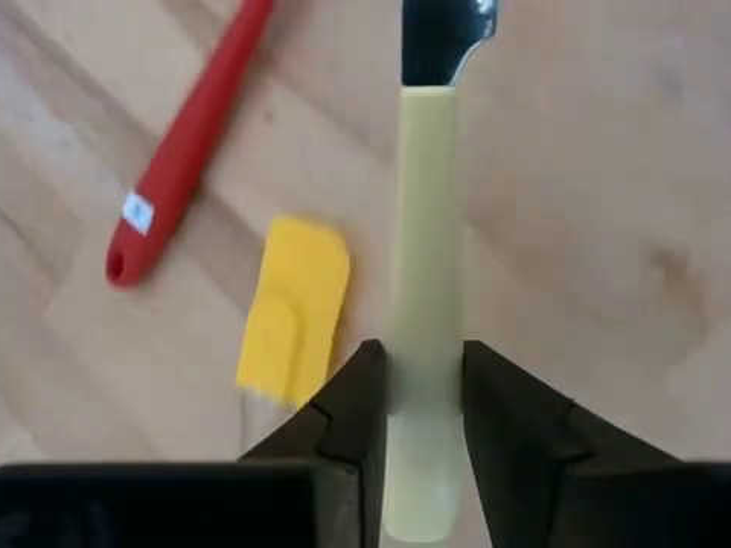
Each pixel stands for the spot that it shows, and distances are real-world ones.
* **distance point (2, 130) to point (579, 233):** 24 cm
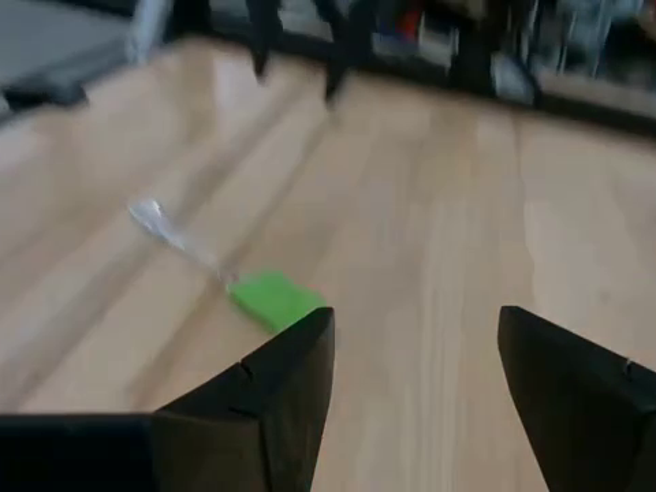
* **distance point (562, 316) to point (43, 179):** 36 cm
